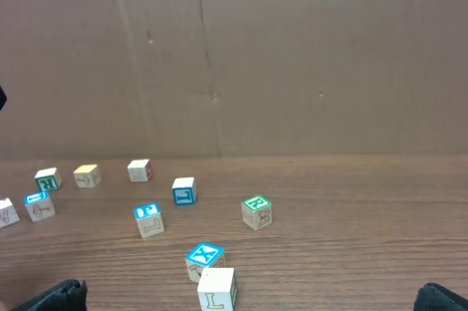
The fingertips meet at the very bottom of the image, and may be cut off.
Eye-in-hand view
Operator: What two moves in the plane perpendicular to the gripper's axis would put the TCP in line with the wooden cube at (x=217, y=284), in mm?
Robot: 40 millimetres left and 141 millimetres down
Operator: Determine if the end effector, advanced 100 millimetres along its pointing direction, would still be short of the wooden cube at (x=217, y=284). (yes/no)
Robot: yes
